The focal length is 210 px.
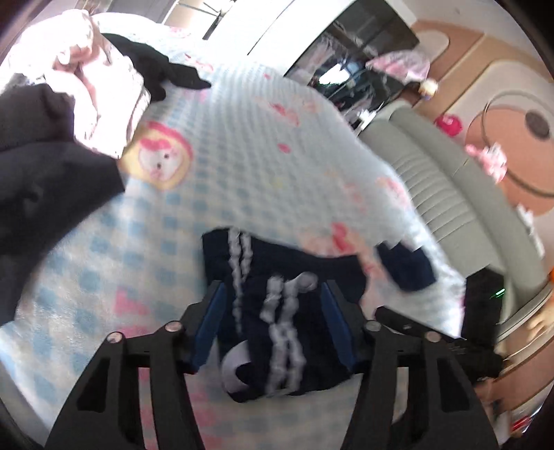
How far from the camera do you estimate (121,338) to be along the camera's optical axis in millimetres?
61

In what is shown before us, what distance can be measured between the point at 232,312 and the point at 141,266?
75mm

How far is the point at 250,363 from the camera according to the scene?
0.120 m

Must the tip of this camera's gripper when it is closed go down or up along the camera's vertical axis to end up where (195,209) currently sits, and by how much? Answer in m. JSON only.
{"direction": "up", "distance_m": 0.053}

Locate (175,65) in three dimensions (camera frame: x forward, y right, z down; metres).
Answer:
(0.347, -0.225, -0.381)

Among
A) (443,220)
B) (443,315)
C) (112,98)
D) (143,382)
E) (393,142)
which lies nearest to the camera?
(143,382)

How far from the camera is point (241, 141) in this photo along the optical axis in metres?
0.331

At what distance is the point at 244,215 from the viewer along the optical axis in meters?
0.233

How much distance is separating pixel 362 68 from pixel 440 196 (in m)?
1.669

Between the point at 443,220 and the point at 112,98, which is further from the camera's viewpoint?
the point at 443,220

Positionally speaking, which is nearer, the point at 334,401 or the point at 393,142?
the point at 334,401

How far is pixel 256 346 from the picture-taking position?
13.0cm

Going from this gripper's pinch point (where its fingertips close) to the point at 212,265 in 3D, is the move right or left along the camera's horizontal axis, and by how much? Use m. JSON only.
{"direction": "left", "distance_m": 0.046}

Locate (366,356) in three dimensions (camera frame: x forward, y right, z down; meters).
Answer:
(0.062, 0.034, 0.046)

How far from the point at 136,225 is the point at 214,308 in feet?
0.343

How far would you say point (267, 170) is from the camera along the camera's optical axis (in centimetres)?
32.7

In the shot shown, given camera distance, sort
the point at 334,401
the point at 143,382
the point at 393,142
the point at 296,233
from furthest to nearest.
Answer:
the point at 393,142
the point at 296,233
the point at 334,401
the point at 143,382

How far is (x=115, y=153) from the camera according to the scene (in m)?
0.160

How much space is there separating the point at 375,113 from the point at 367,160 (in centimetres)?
88.7

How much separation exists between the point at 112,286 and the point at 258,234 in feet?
0.509

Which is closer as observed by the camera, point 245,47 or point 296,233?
point 296,233

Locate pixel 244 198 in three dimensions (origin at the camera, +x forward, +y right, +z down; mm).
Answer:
(250, -33, -36)

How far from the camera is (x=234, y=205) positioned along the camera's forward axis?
0.761ft

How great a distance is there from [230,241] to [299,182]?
0.764 ft

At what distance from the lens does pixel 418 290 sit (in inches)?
15.17

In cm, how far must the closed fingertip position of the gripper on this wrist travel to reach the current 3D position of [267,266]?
5.6

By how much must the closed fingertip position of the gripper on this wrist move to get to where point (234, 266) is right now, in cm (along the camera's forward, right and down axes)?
(3.7, -3.0, -0.5)
